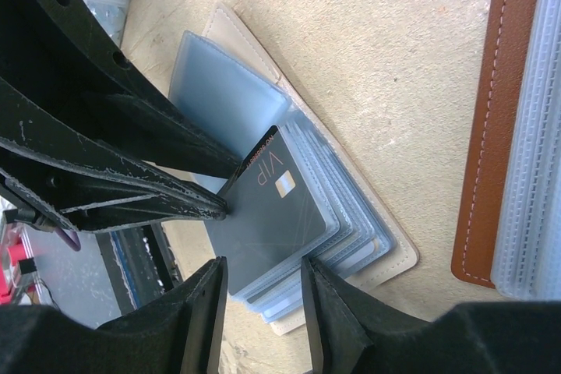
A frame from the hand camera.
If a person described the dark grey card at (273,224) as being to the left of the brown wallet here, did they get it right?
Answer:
yes
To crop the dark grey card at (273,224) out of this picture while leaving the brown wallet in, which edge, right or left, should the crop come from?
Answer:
left
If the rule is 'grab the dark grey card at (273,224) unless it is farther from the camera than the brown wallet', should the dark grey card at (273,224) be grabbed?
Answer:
no
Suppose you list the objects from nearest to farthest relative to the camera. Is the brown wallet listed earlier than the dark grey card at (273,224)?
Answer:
yes
